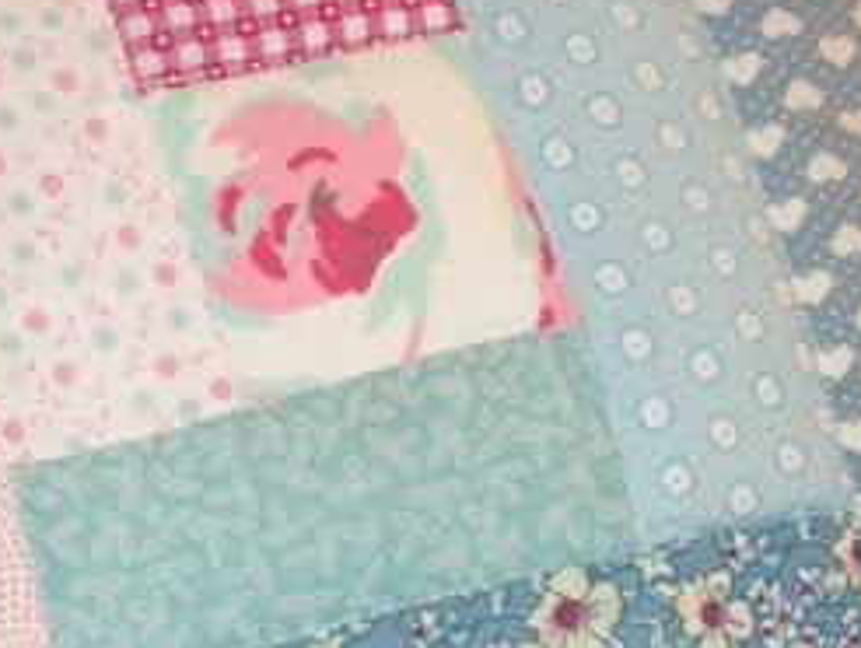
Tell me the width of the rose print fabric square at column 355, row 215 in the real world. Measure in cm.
6.4cm
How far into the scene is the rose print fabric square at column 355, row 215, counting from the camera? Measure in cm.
67.5cm
